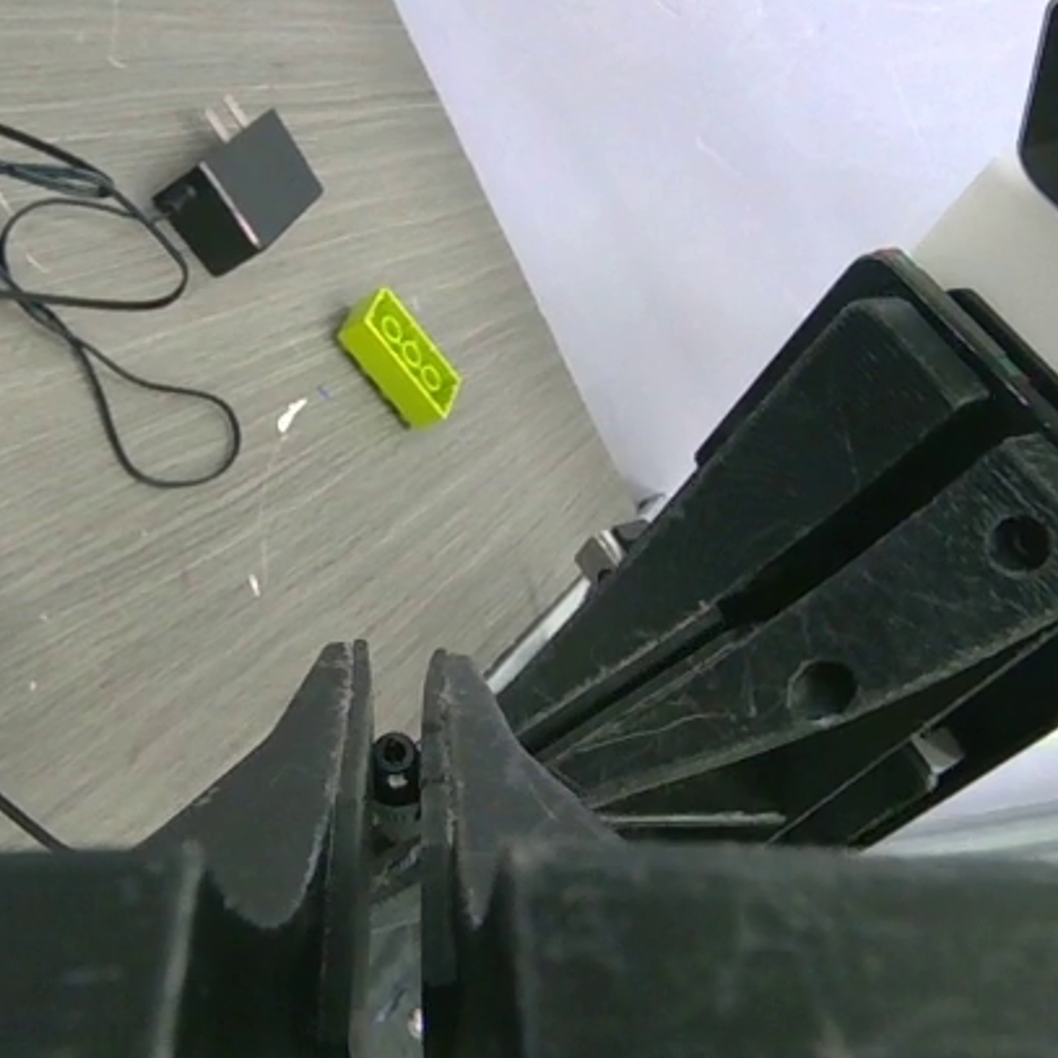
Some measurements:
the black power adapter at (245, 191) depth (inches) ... 18.4
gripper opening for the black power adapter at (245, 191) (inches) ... 1.6
